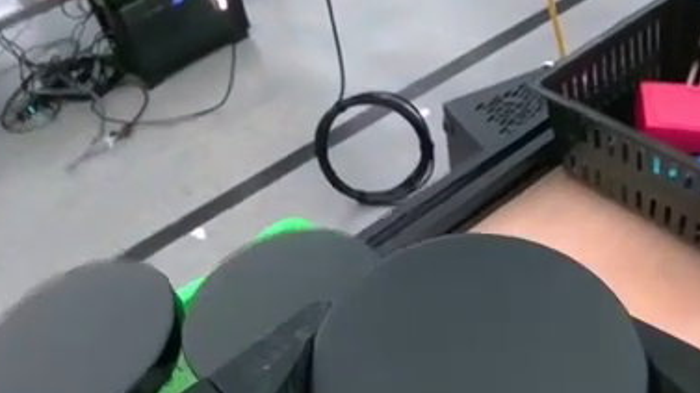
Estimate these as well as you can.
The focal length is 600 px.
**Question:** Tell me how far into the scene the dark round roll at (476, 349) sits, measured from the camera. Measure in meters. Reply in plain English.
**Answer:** 0.08 m or so.

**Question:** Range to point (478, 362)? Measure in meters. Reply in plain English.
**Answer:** About 0.08 m.

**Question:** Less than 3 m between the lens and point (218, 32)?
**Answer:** Yes

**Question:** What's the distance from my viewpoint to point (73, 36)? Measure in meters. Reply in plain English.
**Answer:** Looks like 2.47 m.

